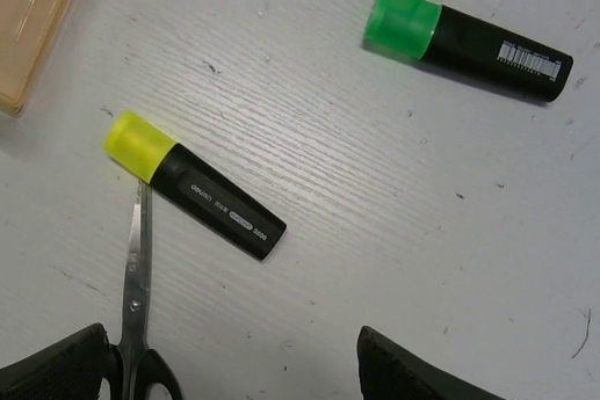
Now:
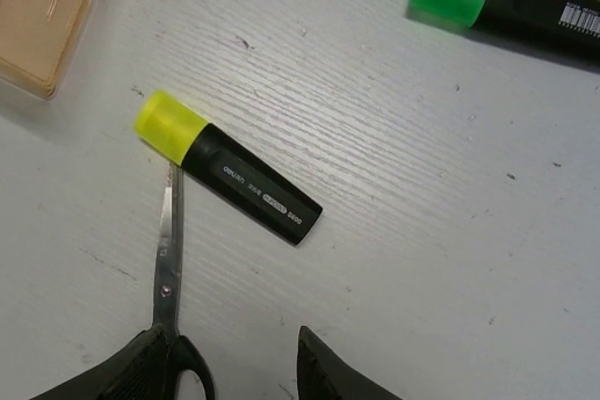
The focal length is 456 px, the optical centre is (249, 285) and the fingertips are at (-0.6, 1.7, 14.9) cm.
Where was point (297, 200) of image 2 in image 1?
[262, 217]
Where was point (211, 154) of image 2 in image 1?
[179, 173]
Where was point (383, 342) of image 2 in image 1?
[345, 353]
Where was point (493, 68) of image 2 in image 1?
[441, 96]
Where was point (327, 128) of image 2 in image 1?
[290, 149]
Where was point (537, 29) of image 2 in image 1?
[479, 63]
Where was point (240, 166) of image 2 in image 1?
[208, 184]
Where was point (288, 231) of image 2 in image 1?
[253, 247]
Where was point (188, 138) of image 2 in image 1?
[157, 157]
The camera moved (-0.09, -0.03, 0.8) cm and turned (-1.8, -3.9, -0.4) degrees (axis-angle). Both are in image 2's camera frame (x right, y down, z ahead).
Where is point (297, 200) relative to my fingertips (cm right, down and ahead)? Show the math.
Same point in image 1: (262, 217)
Lens distortion: small
With the camera's turn undone = (262, 217) rotated by (1.8, 3.9, 0.4) degrees = (294, 202)
Disparity in x = 294 − 297 = -3 px, too small to triangulate
Depth by eye ≈ 23.0 cm
Right of the camera = (x − centre x) × depth ÷ focal length = (297 − 249) × 23.0 ÷ 456 = 2.4 cm
Down from the camera = (y − centre y) × depth ÷ focal length = (200 − 285) × 23.0 ÷ 456 = -4.3 cm
Offset = (right, down, depth) − fingertips = (2.4, -4.3, 23.0) − (-0.6, 1.7, 14.9) = (3.0, -6.0, 8.1) cm
Would closing now pinch that exact spot? no
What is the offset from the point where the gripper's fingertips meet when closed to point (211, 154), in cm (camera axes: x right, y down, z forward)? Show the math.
Same point in image 1: (179, 173)
Lens distortion: small
With the camera's turn undone = (179, 173) rotated by (1.8, 3.9, 0.4) degrees = (211, 158)
Disparity in y = 158 − 154 = 4 px, too small to triangulate
Depth by eye ≈ 22.8 cm
Right of the camera = (x − centre x) × depth ÷ focal length = (211 − 249) × 22.8 ÷ 456 = -1.9 cm
Down from the camera = (y − centre y) × depth ÷ focal length = (154 − 285) × 22.8 ÷ 456 = -6.6 cm
Offset = (right, down, depth) − fingertips = (-1.9, -6.6, 22.8) − (-0.6, 1.7, 14.9) = (-1.3, -8.3, 7.9) cm
Would closing now pinch that exact spot? no
